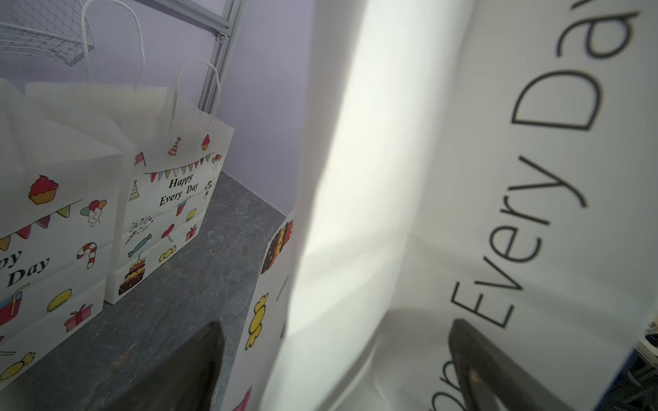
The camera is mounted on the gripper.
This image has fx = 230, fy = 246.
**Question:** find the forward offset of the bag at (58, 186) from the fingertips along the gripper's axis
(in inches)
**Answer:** 5.2

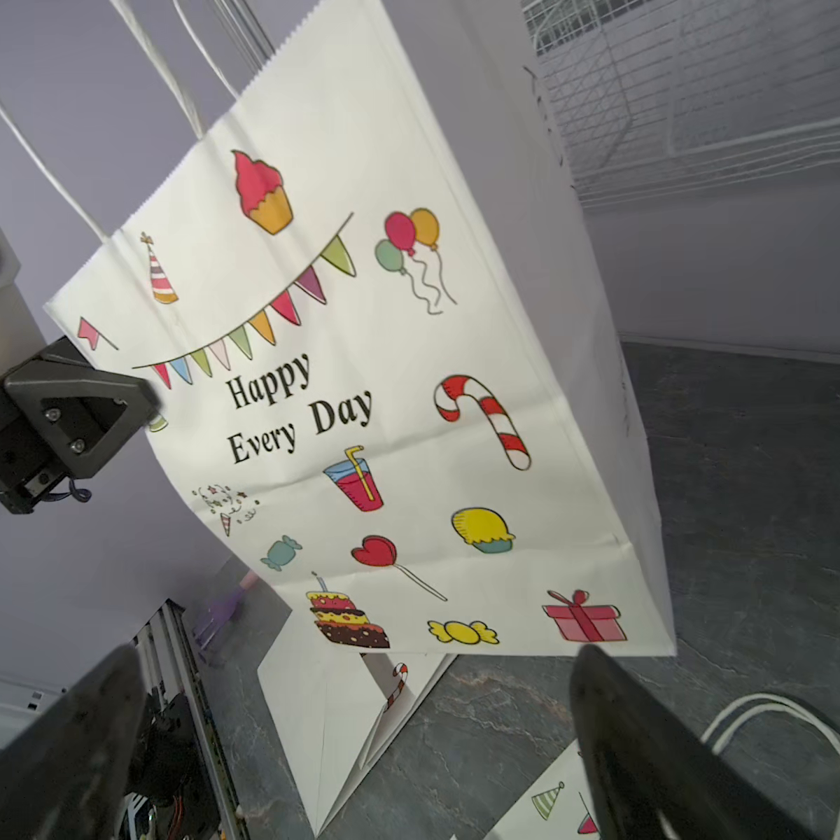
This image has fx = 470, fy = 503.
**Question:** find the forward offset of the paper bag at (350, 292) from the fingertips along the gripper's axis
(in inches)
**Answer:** 3.7

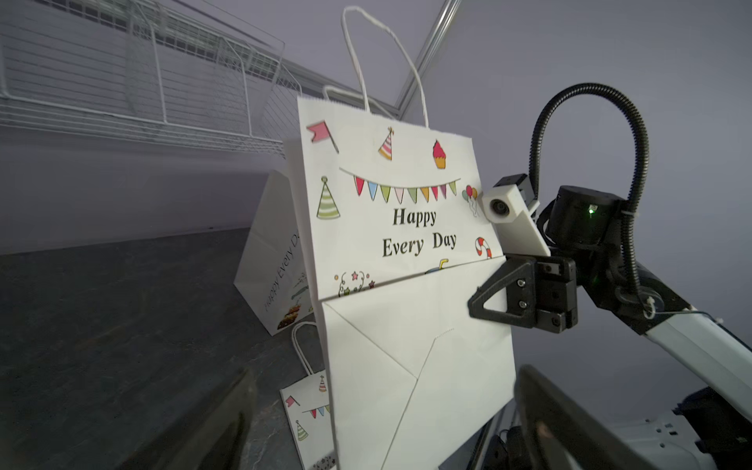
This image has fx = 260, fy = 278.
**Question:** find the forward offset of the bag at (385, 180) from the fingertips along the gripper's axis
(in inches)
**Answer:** 5.5

